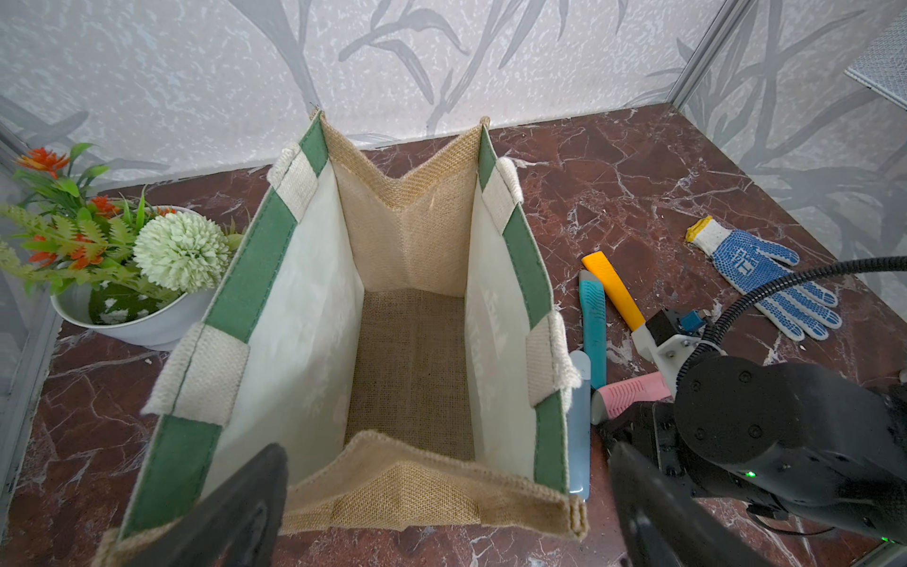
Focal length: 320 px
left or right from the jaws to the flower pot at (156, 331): left
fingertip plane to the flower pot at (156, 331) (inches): 6.9
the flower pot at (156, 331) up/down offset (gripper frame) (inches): down: 3.1
